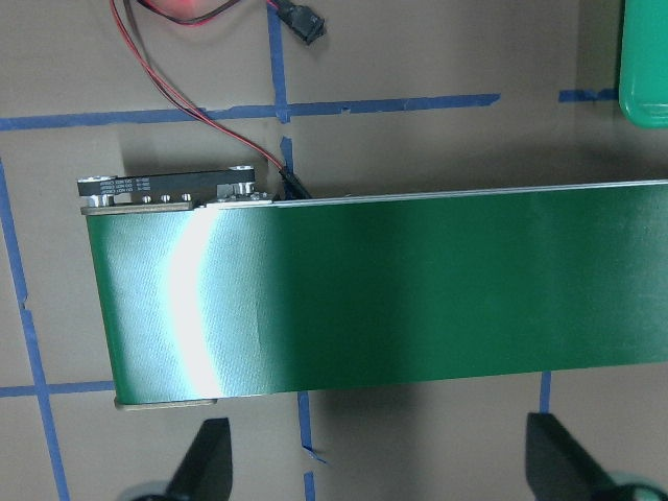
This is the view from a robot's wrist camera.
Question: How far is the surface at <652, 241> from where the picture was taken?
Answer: 375mm

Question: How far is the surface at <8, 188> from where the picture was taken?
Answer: 405mm

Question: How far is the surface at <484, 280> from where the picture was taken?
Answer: 371mm

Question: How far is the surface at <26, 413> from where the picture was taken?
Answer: 454mm

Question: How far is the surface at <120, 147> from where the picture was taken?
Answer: 403mm

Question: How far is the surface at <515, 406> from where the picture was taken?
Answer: 482mm

